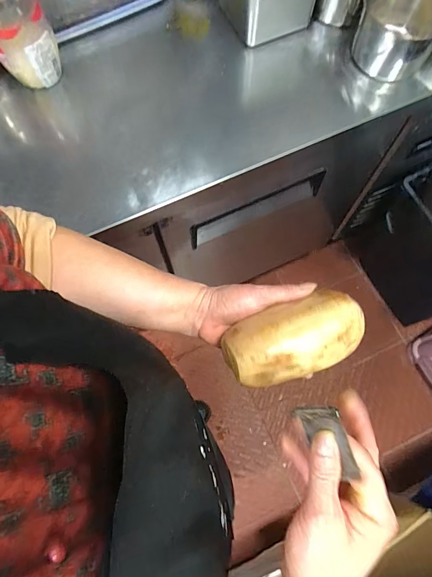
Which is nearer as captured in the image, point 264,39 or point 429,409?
point 264,39

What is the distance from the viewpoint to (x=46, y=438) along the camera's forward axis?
6.84 inches

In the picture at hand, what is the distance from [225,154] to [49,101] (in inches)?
13.88

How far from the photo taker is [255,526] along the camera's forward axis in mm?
1048

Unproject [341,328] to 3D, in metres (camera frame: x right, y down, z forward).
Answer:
(0.113, 0.037, 0.307)

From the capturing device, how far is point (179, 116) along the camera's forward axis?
71.5 centimetres

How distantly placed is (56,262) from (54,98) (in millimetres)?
499

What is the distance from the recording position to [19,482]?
15.1 cm

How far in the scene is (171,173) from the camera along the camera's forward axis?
0.59 metres

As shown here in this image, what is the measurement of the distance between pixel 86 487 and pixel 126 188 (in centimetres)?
49.3

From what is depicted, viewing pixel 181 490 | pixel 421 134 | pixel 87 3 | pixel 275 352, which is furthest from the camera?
pixel 421 134

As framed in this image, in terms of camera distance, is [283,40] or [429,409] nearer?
[283,40]

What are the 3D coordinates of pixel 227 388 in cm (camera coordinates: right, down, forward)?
(4.2, 35.4, 118.2)

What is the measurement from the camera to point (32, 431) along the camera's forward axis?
0.556ft

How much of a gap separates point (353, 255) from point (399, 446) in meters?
0.69

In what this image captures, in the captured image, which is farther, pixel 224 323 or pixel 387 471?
pixel 387 471

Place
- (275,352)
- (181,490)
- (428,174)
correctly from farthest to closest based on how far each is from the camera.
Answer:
(428,174) → (275,352) → (181,490)

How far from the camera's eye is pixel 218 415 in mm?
1170

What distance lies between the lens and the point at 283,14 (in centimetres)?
64.3

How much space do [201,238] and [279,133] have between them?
10.01 inches

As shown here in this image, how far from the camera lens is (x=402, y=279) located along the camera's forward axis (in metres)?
1.24

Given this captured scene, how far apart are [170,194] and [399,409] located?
109.2 cm

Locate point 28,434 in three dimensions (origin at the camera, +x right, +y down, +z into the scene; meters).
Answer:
(-0.094, 0.073, 0.168)
